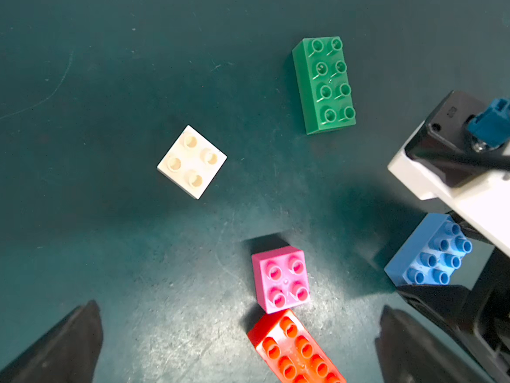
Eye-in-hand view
Fingertip proximity: the pink brick at (281,279) or the red brick at (296,364)?
Answer:
The pink brick
Fingertip proximity: the green brick at (324,86) or the cream brick at (193,161)?
Answer:
The cream brick
